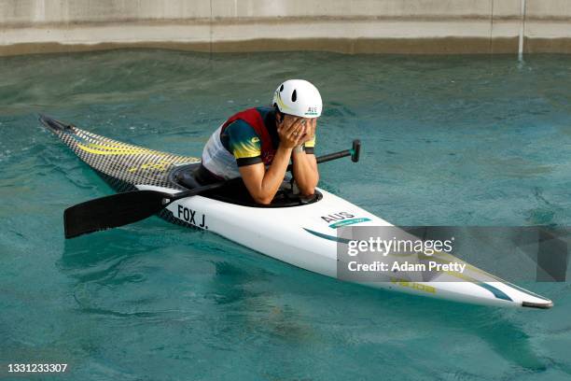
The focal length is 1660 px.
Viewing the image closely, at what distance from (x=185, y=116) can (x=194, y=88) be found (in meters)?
2.12

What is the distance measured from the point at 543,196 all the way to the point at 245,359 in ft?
16.5

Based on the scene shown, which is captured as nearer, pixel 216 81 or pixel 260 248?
pixel 260 248

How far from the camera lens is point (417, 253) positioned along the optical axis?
9922mm

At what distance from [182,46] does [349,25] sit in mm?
2239

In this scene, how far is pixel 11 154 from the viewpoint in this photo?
15.3 m

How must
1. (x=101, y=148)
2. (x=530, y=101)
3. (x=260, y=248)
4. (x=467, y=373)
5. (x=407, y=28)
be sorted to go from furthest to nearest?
(x=407, y=28) > (x=530, y=101) > (x=101, y=148) > (x=260, y=248) > (x=467, y=373)

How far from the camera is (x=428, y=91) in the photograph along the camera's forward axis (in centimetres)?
1925

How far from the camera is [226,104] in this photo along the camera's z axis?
18531mm

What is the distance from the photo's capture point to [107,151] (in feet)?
45.2

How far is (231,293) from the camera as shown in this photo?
1034 centimetres

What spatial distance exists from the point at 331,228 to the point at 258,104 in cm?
832

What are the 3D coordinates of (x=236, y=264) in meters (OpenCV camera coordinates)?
(-0.33, 0.49, 10.98)

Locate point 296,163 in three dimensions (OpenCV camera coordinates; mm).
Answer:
(69, -172, 10695)

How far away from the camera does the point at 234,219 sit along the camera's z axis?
1085 cm

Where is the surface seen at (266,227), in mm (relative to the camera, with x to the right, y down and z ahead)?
(-122, 235, 10570)

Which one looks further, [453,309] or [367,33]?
[367,33]

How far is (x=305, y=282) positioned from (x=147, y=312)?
3.70ft

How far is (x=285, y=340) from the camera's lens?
9.16 metres

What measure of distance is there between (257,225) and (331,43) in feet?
38.3

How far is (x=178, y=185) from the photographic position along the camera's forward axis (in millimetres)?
11930

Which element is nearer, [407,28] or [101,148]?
[101,148]

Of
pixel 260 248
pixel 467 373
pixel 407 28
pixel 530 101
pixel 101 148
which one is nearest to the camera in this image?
pixel 467 373
